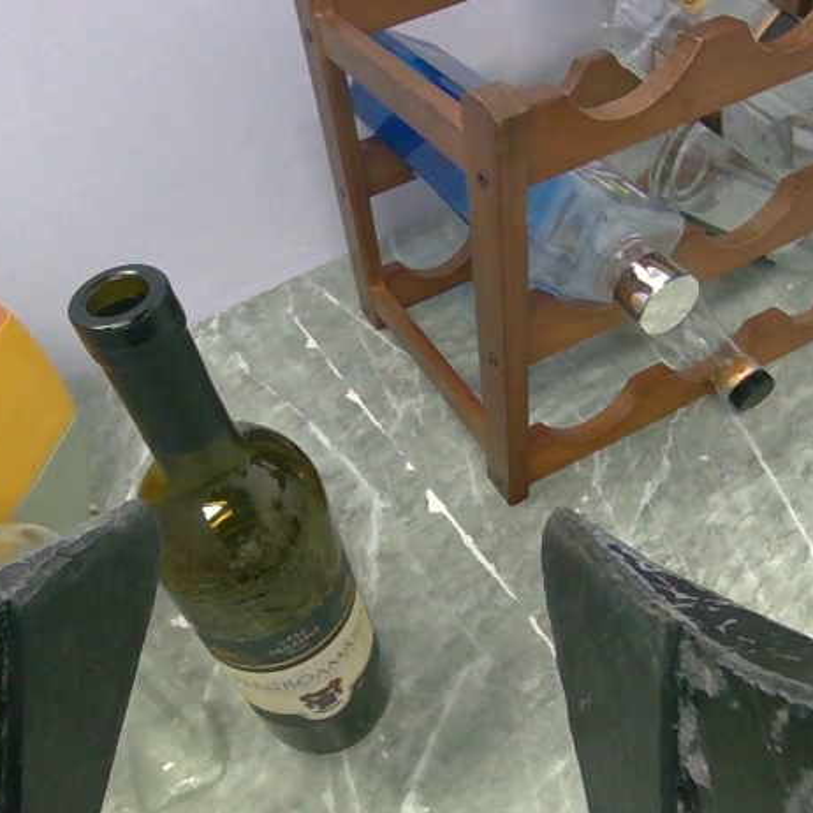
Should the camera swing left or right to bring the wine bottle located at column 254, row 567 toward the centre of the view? left
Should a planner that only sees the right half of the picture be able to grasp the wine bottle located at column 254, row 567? no
